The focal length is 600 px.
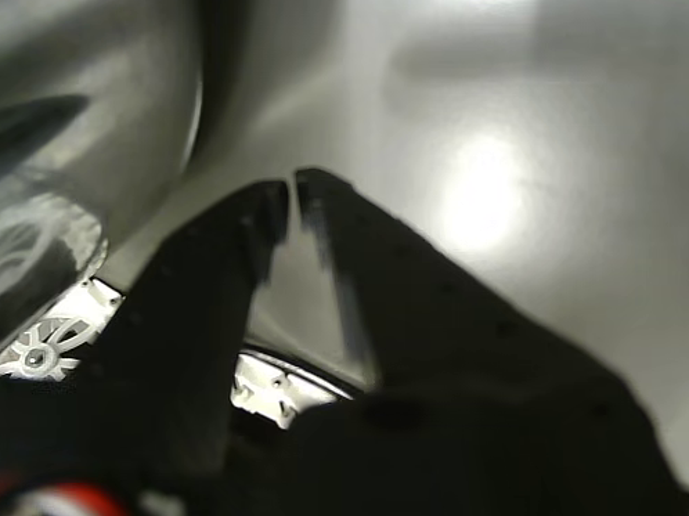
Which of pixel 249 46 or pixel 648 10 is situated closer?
pixel 648 10

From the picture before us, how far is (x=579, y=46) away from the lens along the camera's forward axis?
0.345 feet

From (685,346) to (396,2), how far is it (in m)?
0.112

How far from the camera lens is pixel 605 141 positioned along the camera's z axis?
0.115 m

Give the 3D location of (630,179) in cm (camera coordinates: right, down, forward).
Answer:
(6.2, -1.7, 11.7)

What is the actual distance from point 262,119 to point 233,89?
12mm

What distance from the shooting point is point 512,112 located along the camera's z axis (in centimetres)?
12.3

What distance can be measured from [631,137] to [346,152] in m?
0.075

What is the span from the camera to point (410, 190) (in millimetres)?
153

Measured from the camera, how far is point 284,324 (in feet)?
0.737

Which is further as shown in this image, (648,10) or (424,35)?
(424,35)

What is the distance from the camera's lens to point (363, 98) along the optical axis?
0.142 meters

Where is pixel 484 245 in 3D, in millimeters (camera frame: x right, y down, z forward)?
(36, -3, 151)

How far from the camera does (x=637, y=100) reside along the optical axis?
105mm

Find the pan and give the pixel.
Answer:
[38,115]

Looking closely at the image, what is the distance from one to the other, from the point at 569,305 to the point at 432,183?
48 mm

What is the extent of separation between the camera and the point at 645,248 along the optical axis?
0.124m
